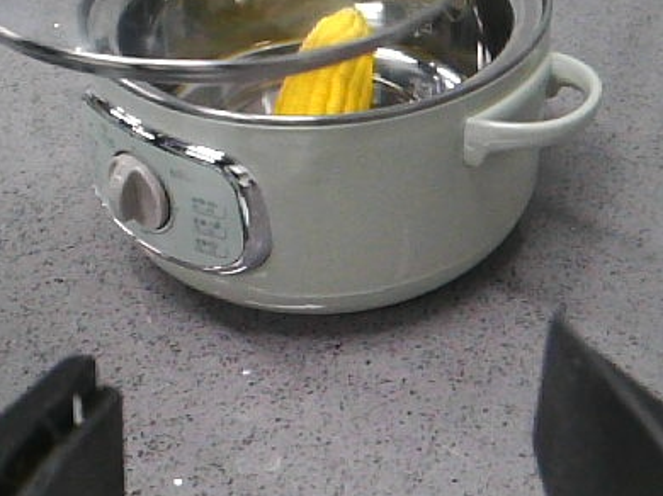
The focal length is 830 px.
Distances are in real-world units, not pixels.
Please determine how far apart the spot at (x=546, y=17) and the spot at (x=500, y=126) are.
7 centimetres
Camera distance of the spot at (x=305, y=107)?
42 centimetres
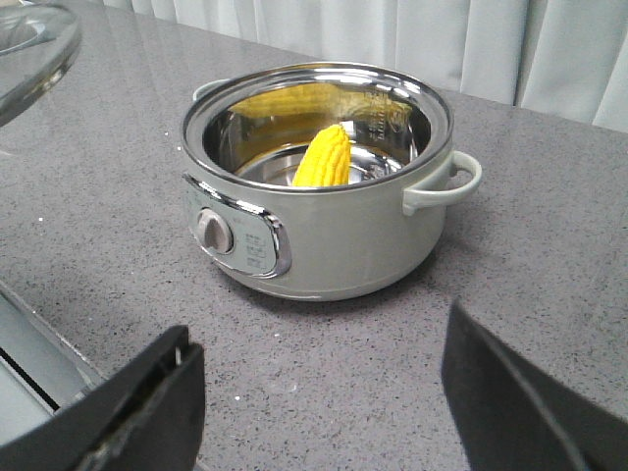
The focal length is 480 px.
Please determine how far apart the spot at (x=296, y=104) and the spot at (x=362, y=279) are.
22 centimetres
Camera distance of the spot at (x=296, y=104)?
52 centimetres
